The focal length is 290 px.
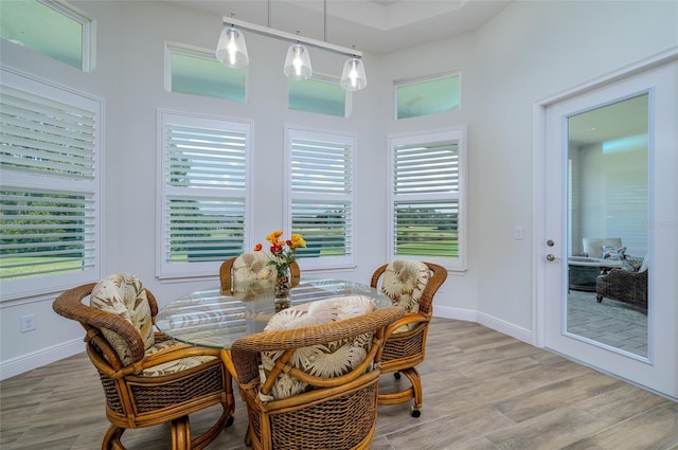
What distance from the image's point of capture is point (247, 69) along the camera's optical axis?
3545mm

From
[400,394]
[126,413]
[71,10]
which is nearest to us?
[126,413]

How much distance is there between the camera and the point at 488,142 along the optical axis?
3547 mm

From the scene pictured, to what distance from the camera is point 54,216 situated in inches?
104

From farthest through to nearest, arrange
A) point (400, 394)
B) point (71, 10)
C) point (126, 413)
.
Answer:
1. point (71, 10)
2. point (400, 394)
3. point (126, 413)

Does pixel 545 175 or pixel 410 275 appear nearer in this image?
pixel 410 275

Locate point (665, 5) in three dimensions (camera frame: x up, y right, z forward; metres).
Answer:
(1.54, 2.30, 2.07)

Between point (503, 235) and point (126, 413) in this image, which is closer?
point (126, 413)

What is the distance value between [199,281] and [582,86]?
13.9ft

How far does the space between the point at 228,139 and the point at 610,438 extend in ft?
13.3

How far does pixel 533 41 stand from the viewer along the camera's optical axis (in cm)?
302

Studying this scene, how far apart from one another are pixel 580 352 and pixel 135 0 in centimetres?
557

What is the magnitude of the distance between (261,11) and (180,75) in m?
1.16

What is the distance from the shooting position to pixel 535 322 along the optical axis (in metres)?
2.99

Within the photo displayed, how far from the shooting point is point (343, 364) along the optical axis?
110 cm

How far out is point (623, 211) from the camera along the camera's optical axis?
2396mm

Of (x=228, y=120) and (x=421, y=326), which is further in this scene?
(x=228, y=120)

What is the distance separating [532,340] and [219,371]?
3004mm

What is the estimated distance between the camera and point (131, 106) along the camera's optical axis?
3.09m

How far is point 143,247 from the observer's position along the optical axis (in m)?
3.14

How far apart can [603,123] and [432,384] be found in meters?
2.63

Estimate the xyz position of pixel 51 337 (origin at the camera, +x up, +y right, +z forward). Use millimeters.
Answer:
(-1010, -2588, 2652)

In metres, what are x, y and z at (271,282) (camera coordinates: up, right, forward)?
(-0.51, -0.59, 2.60)
